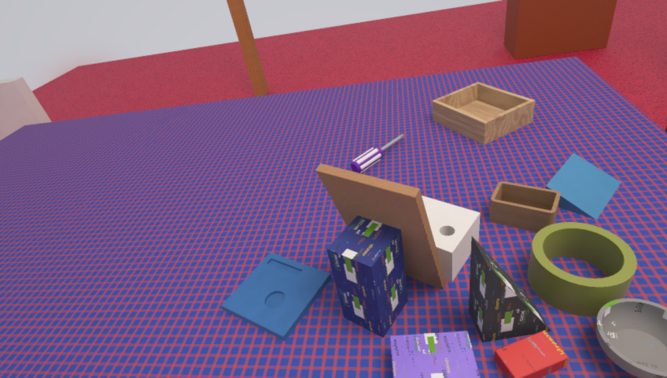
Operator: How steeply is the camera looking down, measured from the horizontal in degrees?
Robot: ~35°
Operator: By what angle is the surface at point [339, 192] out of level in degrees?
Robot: ~74°
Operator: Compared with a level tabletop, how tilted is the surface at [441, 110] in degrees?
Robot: ~90°
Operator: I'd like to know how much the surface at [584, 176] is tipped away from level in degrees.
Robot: ~24°
